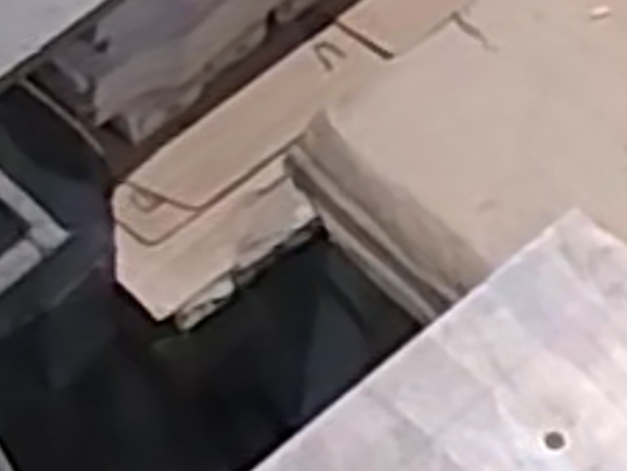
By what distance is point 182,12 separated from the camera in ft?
3.12

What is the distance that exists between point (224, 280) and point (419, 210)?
147 millimetres

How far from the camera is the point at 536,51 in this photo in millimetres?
982

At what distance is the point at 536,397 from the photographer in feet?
2.71

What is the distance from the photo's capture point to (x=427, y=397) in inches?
32.18

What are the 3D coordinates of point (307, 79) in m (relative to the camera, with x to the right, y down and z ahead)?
(-0.004, -0.102, 1.068)

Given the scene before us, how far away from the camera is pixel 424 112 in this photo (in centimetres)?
94.5

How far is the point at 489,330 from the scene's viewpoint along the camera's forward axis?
2.762ft

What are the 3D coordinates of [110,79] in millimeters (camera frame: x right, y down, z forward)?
(-121, -93, 958)

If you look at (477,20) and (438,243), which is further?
(477,20)

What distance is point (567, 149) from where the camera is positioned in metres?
0.94

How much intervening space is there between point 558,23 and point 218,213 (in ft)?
0.77

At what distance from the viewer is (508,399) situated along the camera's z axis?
82.3cm

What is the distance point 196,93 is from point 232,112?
2.7cm

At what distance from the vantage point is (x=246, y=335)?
1335 mm

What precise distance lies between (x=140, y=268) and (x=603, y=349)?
0.29 metres

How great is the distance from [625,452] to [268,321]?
55.4cm

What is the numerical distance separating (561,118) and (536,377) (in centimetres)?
18.6

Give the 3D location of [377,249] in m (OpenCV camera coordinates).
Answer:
(0.036, 0.008, 0.916)
